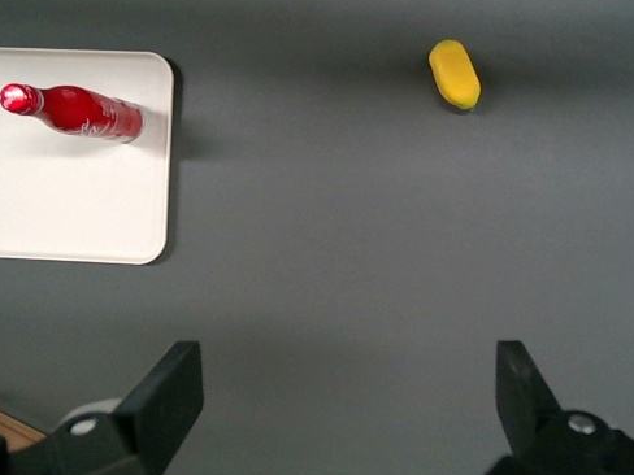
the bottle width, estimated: 4.8 cm.
